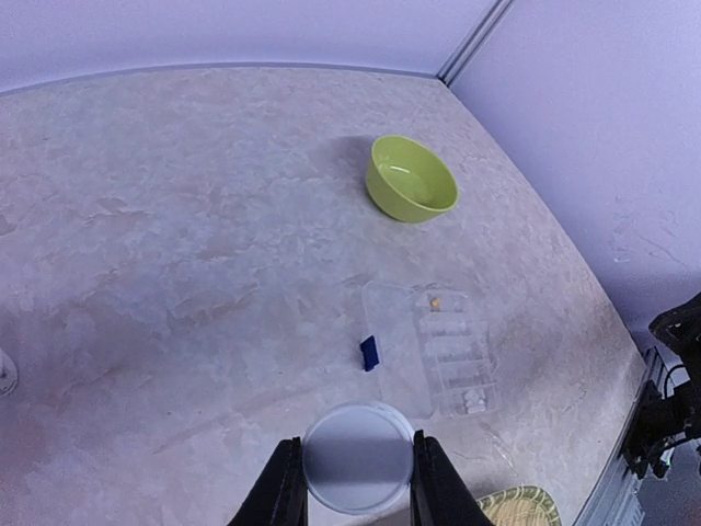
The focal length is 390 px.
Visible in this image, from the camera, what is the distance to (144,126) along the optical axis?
34.8cm

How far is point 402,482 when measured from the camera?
84 mm

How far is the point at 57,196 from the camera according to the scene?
267 millimetres

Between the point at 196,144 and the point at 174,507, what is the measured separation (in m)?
0.332

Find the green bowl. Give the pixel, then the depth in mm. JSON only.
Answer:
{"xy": [411, 178], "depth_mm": 464}

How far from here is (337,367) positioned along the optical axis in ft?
1.010

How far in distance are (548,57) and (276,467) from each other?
0.821 m

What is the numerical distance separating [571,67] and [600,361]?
53.9cm

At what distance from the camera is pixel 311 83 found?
1.692 ft

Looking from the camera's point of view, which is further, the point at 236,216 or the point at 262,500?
the point at 236,216

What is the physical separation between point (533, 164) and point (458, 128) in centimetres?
20.7

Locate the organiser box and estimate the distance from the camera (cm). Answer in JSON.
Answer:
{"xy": [449, 351], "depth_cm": 36.4}

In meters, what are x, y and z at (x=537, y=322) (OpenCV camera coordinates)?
(0.238, 0.076, 0.454)

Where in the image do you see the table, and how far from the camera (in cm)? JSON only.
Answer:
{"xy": [164, 219], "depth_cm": 30.7}

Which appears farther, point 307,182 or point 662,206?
point 662,206

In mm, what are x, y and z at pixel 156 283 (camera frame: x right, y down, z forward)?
(-152, 15, 276)

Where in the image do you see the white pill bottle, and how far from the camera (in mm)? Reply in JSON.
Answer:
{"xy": [358, 455], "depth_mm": 87}

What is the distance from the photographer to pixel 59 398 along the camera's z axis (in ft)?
0.652

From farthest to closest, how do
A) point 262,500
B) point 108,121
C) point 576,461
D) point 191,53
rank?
point 191,53 → point 576,461 → point 108,121 → point 262,500

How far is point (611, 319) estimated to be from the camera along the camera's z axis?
0.561 meters

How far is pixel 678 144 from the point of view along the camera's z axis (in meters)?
0.486
